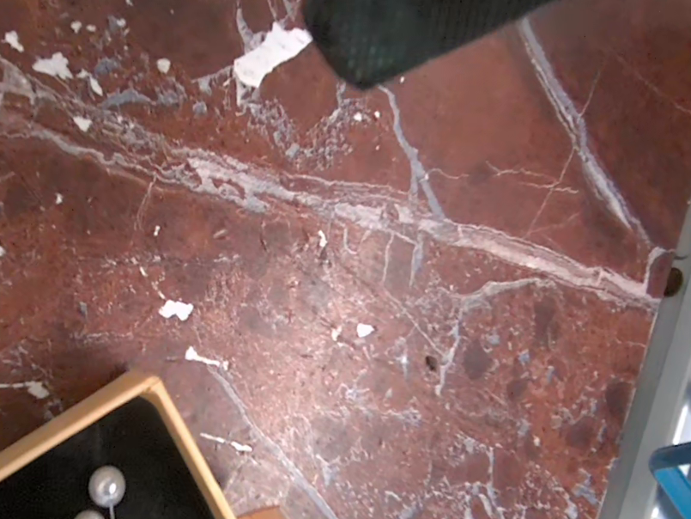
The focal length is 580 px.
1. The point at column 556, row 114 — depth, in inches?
8.5 inches
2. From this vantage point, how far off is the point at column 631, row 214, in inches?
8.9 inches
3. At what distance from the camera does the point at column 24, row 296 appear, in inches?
5.1 inches
